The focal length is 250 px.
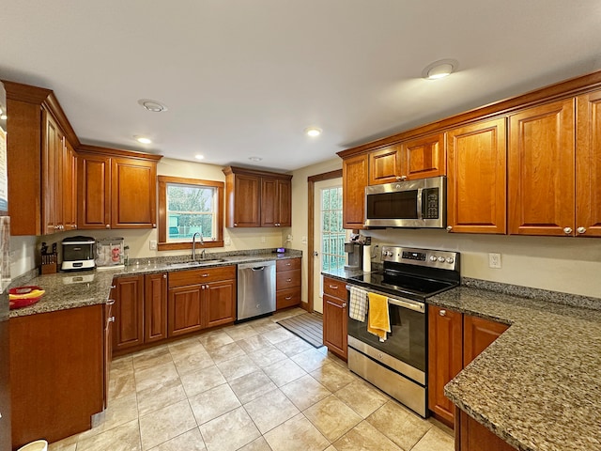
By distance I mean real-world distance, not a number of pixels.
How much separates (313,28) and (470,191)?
5.32 feet

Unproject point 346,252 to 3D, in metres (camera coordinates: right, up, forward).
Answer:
(0.56, -0.32, 3.04)

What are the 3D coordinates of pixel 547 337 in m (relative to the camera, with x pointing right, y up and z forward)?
(1.23, -0.56, 1.27)

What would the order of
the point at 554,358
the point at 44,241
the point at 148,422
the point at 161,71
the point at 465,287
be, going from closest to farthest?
1. the point at 554,358
2. the point at 161,71
3. the point at 148,422
4. the point at 465,287
5. the point at 44,241

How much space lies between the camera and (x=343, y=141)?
2.90 m

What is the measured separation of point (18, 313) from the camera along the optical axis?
156 centimetres

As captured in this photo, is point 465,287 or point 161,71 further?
point 465,287

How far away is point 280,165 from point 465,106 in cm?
267

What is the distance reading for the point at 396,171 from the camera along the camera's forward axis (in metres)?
2.46

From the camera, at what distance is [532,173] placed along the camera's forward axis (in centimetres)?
170

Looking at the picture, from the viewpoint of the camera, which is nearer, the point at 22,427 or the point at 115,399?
the point at 22,427

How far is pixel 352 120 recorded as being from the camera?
2311 mm

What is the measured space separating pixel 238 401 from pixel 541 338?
83.2 inches

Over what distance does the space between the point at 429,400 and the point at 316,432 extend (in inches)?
34.4

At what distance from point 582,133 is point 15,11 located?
3.00 meters

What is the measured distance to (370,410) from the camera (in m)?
2.02

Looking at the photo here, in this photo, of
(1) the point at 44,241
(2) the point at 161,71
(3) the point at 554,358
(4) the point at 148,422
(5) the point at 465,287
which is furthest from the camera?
(1) the point at 44,241

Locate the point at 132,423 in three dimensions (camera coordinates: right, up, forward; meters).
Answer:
(-1.24, -1.46, 1.88)

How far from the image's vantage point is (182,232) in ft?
12.6

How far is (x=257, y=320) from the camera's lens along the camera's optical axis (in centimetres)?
382

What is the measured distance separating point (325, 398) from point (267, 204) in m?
2.93

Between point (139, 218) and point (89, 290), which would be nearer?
point (89, 290)

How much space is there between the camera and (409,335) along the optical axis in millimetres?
2004
